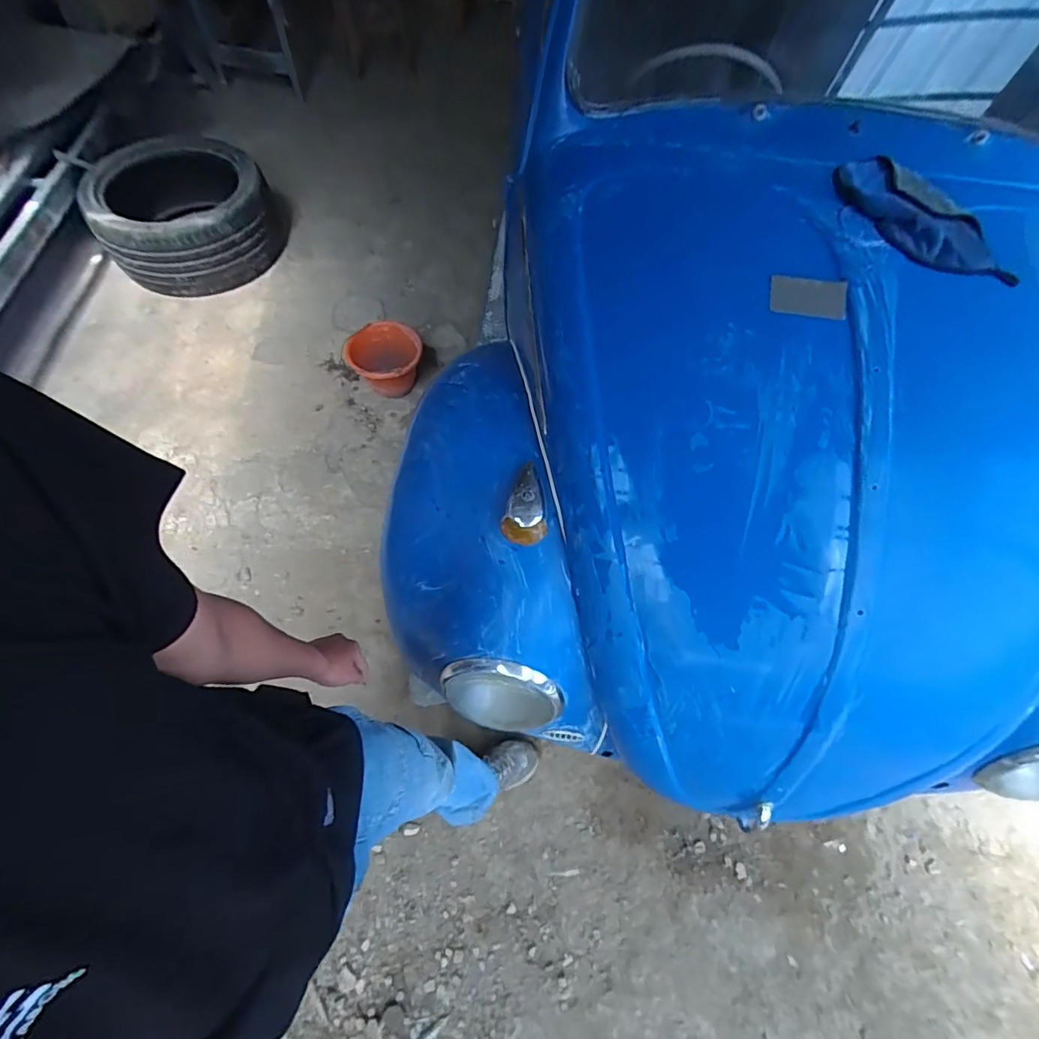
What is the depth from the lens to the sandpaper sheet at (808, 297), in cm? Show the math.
Edges: (768, 293), (846, 302)
Real size across the line of sight: about 12.3 cm
Apparent size = sqrt((846 - 768)^2 + (302 - 293)^2) = 79 px
Focal length: about 500 px
Distance from the camera = focal length * real size / apparent size = 500 * 12.3 / 79 = 77.8 cm
